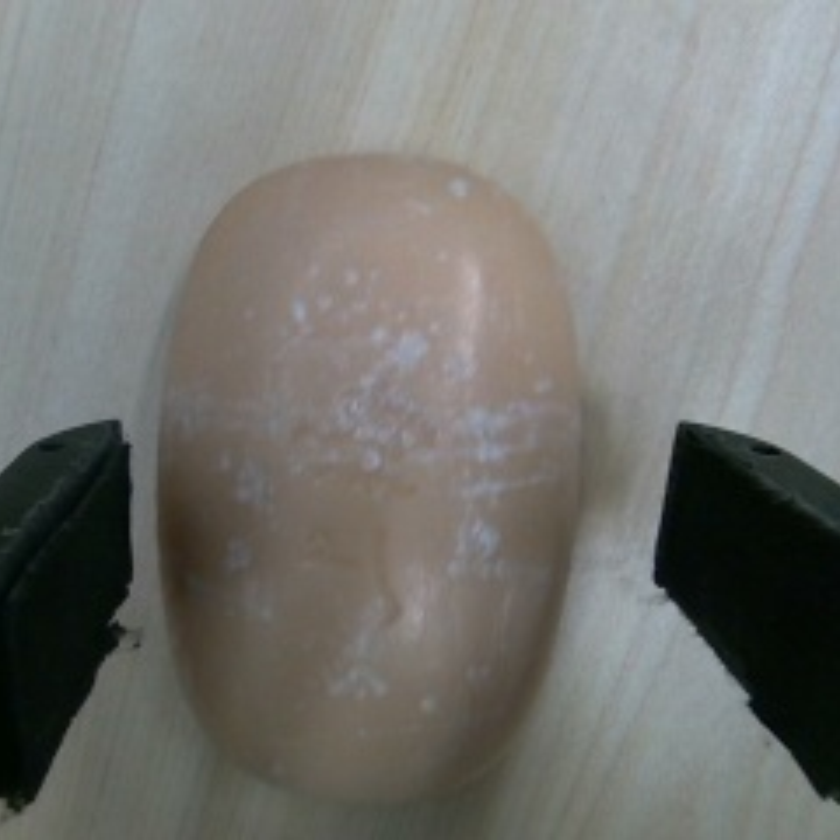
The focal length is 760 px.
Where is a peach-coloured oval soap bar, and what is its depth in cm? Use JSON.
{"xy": [369, 463], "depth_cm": 9.5}
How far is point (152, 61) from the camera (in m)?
0.12
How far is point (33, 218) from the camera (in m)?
0.12
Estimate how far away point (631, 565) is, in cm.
12.2
